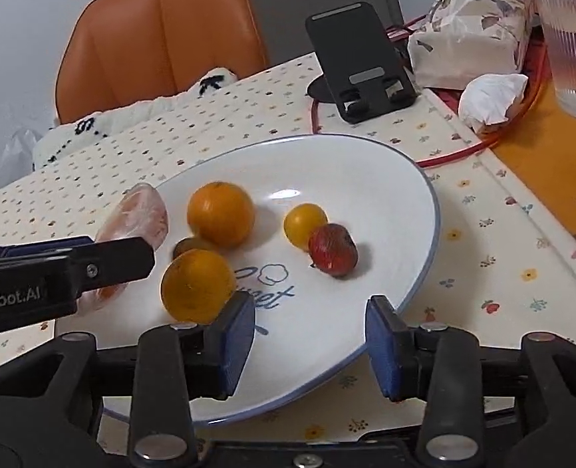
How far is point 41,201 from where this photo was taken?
1.628 feet

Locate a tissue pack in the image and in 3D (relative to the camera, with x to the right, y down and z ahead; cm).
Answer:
[479, 26], at (14.6, -15.6, 33.4)

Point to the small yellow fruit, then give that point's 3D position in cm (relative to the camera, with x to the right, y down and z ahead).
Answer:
(306,225), at (1.0, -0.4, 26.2)

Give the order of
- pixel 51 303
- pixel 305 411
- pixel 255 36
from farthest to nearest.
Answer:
pixel 255 36
pixel 305 411
pixel 51 303

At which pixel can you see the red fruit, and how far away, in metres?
(332, 250), 0.237 metres

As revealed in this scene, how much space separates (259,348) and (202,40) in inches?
27.25

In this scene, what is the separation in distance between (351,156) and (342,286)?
0.082 metres

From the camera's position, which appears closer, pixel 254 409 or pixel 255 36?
pixel 254 409

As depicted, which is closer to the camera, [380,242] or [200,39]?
[380,242]

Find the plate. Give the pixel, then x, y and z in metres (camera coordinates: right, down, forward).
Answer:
(380, 172), at (0.050, -0.033, 0.267)

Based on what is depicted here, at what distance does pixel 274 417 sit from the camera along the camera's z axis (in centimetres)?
20.3

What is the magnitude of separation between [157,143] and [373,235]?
32.4 cm

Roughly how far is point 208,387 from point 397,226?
0.162m

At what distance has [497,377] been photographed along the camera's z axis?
8.7 centimetres

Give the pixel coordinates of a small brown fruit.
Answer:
(193, 245)

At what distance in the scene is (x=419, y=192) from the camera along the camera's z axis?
23.4 centimetres

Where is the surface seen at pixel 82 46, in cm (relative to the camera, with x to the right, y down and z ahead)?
(-40.8, -35.7, 86.6)

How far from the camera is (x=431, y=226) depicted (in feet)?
0.681

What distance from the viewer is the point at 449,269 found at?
23.2cm

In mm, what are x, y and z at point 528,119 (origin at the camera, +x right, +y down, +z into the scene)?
(171, -78, 317)

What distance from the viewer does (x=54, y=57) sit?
1600 mm

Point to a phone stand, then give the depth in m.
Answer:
(360, 59), 0.401 m

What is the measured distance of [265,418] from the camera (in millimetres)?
204
